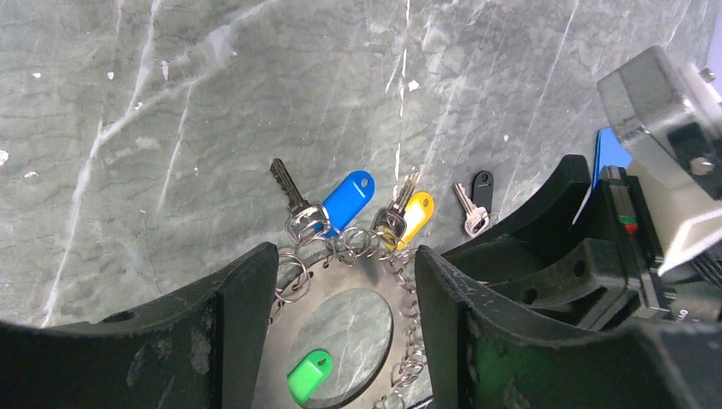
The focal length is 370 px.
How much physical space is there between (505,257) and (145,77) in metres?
0.206

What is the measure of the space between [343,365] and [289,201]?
0.126 metres

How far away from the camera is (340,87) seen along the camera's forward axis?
20.8 cm

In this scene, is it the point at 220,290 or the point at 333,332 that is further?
the point at 333,332

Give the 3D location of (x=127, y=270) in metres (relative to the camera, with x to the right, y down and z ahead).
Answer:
(-0.106, 0.029, 0.166)

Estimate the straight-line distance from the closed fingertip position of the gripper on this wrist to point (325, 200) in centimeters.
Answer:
7.3

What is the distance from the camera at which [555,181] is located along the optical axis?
0.631 ft

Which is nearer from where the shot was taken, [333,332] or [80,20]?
[80,20]

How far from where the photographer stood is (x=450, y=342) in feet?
0.301

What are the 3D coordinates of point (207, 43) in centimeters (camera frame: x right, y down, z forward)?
(-6.9, -7.4, 16.5)

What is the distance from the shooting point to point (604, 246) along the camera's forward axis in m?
0.151

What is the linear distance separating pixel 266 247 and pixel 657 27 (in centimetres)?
53.3

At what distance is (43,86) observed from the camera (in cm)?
13.7

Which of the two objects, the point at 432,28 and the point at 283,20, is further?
the point at 432,28

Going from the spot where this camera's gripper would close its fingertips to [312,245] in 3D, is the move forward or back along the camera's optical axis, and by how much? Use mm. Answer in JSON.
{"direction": "forward", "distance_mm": 70}

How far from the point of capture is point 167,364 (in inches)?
2.55

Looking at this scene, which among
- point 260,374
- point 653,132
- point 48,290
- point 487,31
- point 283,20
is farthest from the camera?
point 487,31

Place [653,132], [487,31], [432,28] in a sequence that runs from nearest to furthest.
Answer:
[653,132] → [432,28] → [487,31]

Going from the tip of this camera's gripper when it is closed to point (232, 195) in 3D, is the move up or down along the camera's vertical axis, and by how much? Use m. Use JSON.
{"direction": "up", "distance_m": 0.023}

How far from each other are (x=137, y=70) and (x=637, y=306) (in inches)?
8.81

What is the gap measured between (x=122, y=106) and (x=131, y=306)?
0.090m

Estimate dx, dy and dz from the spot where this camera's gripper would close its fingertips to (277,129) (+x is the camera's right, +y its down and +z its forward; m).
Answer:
(-0.037, -0.058, 0.043)

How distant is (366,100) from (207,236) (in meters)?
0.118

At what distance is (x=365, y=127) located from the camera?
223mm

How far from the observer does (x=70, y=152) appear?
0.477 ft

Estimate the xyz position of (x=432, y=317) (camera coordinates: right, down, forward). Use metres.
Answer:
(0.022, 0.034, 0.113)

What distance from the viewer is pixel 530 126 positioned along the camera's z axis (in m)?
0.321
